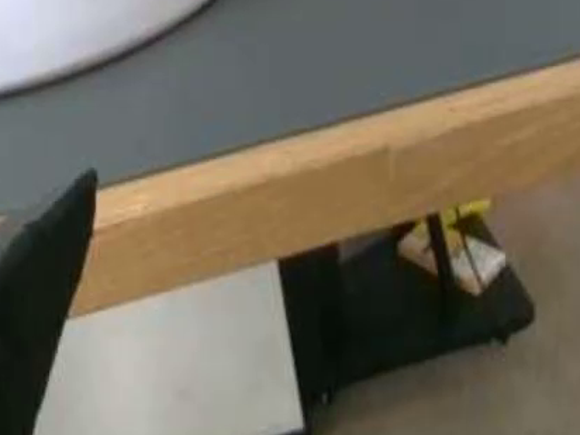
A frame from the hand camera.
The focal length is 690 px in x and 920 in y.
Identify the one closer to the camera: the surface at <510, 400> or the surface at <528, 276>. the surface at <510, 400>
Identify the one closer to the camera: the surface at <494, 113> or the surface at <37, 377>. the surface at <37, 377>
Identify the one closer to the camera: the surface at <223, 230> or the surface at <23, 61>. the surface at <223, 230>
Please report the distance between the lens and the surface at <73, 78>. roughly 291 millimetres
